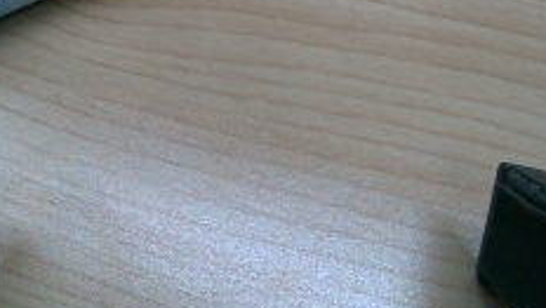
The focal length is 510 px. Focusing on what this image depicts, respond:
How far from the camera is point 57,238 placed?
0.095 m

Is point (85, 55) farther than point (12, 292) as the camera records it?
Yes

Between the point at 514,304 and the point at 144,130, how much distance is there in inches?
2.94

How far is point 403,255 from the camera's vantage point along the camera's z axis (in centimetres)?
10.6

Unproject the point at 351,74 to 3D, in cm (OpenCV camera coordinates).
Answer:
(1.8, -1.9, 12.3)

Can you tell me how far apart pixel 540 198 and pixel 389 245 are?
0.103ft

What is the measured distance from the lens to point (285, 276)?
100 millimetres

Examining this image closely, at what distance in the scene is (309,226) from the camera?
0.105 meters

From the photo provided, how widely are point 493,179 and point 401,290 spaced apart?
0.033 meters

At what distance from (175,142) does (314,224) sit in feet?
0.110

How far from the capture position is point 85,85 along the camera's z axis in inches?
4.39

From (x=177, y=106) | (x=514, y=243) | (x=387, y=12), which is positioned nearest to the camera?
(x=514, y=243)

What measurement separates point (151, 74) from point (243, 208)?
1.50 inches

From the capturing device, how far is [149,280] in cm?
9.5

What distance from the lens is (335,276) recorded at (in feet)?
0.333

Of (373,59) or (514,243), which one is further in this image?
(373,59)

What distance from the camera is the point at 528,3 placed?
0.462ft

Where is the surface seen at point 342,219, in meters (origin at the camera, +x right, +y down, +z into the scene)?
(0.013, 0.013, 0.107)

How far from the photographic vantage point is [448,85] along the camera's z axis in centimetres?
12.6

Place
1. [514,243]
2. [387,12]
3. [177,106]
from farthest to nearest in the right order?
[387,12] → [177,106] → [514,243]

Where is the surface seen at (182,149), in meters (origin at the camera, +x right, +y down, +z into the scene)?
(-0.020, -0.001, 0.108)

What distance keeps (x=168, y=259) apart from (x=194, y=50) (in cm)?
5.0
